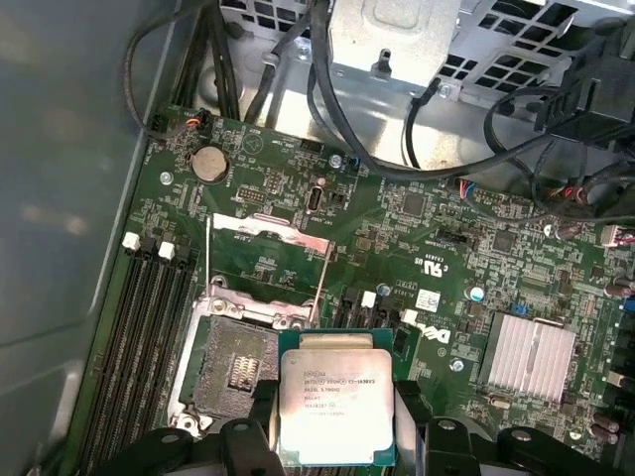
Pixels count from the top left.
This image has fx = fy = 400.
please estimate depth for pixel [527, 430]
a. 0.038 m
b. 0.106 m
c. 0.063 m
b
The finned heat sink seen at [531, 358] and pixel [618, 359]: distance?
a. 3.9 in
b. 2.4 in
b
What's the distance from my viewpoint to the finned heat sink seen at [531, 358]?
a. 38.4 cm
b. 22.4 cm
b
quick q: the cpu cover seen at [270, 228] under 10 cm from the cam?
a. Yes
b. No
b
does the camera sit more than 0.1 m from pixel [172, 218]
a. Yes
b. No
a
